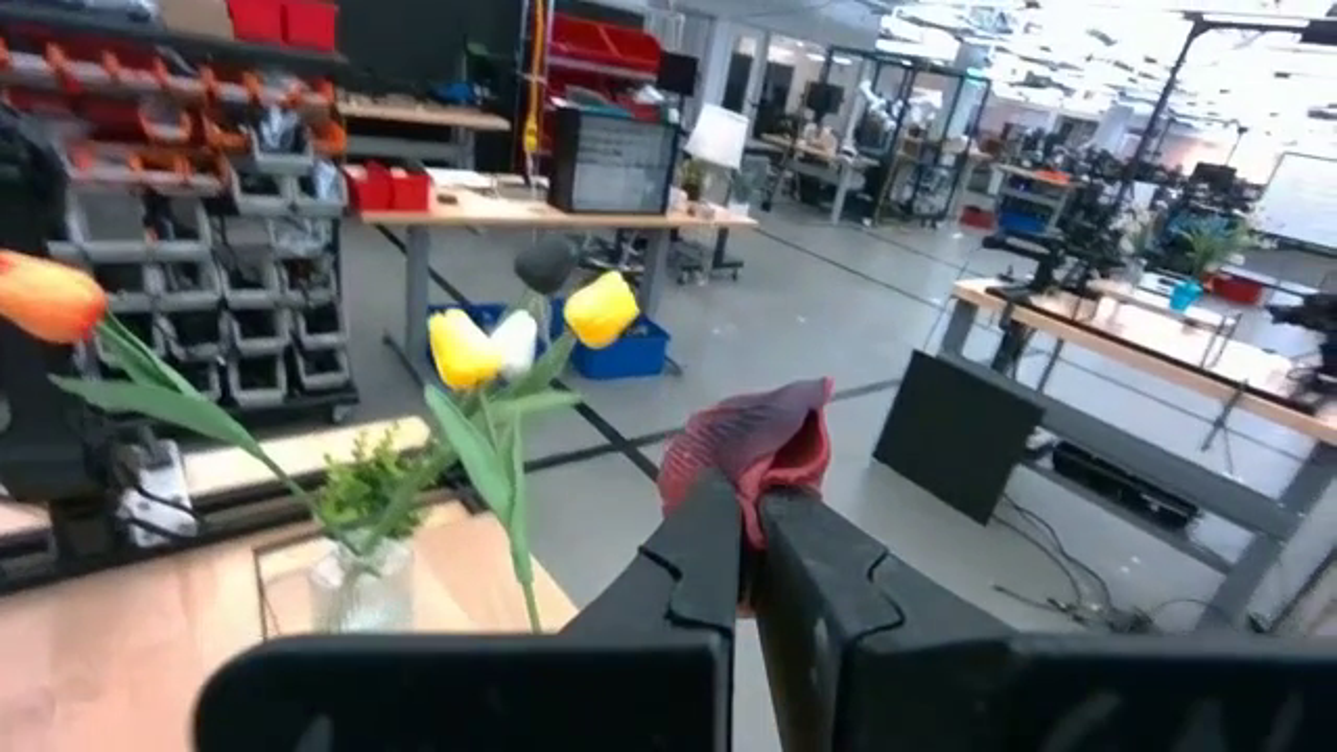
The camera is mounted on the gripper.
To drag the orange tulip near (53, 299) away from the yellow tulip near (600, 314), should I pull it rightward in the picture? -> no
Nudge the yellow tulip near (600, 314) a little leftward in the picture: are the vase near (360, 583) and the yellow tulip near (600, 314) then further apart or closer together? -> closer together
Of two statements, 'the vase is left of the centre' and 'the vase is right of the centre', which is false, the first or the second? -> the second
